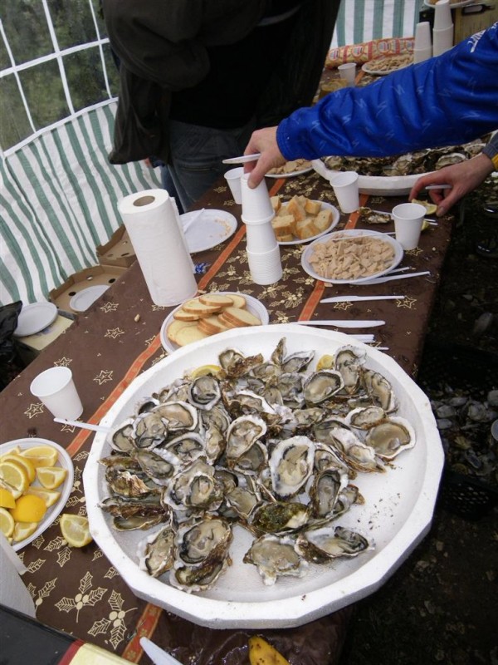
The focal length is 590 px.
narrower than 0.2 m, the paper towel roll seen at (159, 245)? Format: JSON
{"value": true}
Width across the pile of oysters seen at (251, 462), please. Report lengths in metres. Round it. Format: JSON
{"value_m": 0.44}
Tell me the actual length of the white plastic knife seen at (342, 323). Report lengths in metres. Round it. Format: JSON
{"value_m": 0.17}
Tell me how wide the oyster shell seen at (275, 558) is. Report lengths in metres. Round it. Format: JSON
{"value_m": 0.06}
What would a ruler say the plate of bread slices seen at (211, 317) is, lengthwise (metres)? Round it. Format: JSON
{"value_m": 0.20}
In the real world, how long is the paper towel roll seen at (159, 245) (metres)? Round it. Format: JSON
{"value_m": 0.23}
